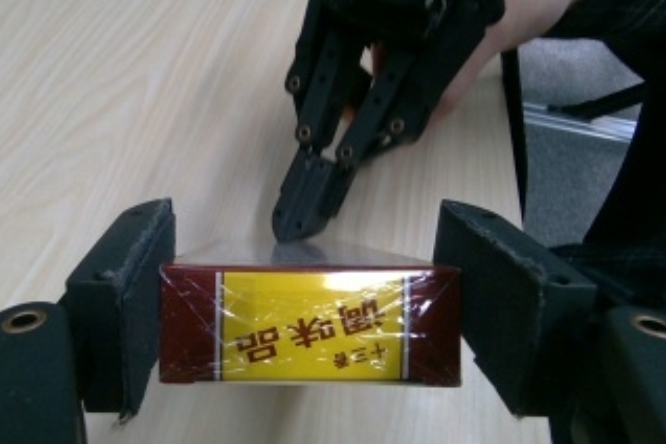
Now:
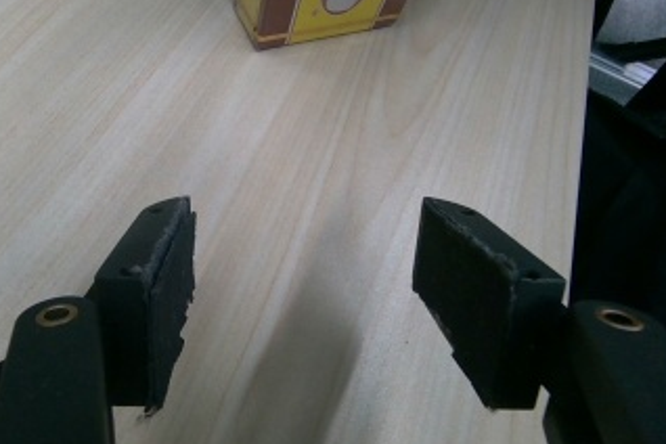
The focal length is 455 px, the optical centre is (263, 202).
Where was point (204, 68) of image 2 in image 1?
[189, 426]
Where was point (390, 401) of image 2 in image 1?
out of view
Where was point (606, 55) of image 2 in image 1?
[569, 116]
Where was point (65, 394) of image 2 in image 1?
on the gripper
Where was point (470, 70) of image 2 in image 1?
hidden
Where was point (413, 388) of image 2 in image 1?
out of view
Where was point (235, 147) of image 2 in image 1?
out of view
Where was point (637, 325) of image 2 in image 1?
on the gripper
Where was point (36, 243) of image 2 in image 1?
out of view
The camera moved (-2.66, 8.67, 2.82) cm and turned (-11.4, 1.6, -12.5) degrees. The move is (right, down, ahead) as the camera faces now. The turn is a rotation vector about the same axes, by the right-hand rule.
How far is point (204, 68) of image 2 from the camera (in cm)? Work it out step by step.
In image 1: (189, 426)
Lens distortion: small
With the camera's turn undone = (189, 426) rotated by (11.4, -1.6, 12.5) degrees = (147, 303)
Shift in y = 303 − 68 = 235 px
Pixels from centre = 303 − 202 = 101 px
Depth = (focal length × move down − pixels from centre × move ahead) ÷ shift = (455 × 8.67 − 101 × 2.82) ÷ 235 = (3944.85 − 284.82) ÷ 235 = 3660.03 ÷ 235 = 15.6 cm
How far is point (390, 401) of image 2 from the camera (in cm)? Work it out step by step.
In image 1: out of view, so can't triangulate
Estimated depth ≈ 11.7 cm
